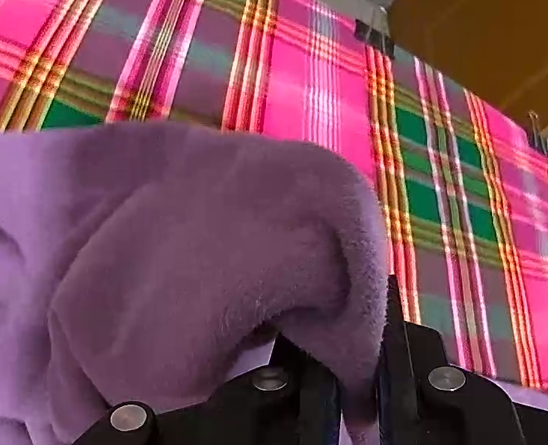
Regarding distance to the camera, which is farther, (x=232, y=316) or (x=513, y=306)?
(x=513, y=306)

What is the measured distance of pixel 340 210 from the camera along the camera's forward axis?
0.09 m

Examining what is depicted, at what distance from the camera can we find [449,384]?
0.07 m

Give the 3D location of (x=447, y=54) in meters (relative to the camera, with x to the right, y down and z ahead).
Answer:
(0.546, -0.536, 1.330)

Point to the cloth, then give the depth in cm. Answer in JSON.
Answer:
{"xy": [84, 29], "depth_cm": 28.0}

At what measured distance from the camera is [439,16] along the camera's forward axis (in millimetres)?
1421

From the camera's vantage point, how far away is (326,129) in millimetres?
346

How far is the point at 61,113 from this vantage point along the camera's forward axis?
25.1 centimetres

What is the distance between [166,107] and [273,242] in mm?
216

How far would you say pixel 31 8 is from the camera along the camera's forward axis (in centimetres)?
26.4

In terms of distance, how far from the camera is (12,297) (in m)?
0.16

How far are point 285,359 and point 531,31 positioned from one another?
1226mm

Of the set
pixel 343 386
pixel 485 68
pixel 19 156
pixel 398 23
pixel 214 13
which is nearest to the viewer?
pixel 343 386

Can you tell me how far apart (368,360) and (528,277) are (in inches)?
14.93

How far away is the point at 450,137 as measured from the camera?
42.3 centimetres

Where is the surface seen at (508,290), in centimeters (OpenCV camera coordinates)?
(20.6, 6.5, 37.1)

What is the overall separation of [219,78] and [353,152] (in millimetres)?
117

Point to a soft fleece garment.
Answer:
[188, 251]

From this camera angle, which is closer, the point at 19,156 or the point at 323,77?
the point at 19,156
